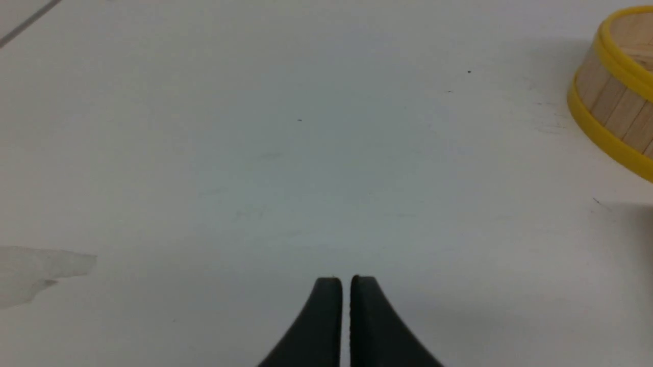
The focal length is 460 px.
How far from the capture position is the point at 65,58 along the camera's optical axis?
1.320 feet

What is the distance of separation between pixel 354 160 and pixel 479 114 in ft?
0.431

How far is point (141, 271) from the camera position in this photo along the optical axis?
0.251 meters

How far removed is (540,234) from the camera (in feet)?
0.971

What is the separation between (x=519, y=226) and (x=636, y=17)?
0.281 meters

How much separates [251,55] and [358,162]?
175mm

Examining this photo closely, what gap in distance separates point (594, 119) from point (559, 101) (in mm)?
49

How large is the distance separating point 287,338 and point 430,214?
0.748 feet

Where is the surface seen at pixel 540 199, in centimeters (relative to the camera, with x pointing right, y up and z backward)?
(14.7, -0.7, -32.1)

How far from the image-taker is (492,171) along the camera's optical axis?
1.112 ft

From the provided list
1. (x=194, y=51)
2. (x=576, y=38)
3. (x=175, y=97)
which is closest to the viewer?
(x=175, y=97)

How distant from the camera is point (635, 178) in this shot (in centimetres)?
34.8

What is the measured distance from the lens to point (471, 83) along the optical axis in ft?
1.417

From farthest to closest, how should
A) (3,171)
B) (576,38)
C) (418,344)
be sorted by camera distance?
(576,38) > (3,171) > (418,344)

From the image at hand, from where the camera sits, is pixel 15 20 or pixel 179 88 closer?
pixel 179 88

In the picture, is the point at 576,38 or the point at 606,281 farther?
the point at 576,38

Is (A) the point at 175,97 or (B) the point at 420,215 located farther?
(A) the point at 175,97

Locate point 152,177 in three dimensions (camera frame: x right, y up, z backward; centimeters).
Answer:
(-11.6, 0.8, -30.5)

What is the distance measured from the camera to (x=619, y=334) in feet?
0.807

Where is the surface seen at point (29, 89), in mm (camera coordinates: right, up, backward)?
(-236, 78, -364)

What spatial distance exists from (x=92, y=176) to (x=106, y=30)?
214 mm

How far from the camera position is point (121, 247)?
26.1 cm

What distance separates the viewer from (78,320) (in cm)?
22.7
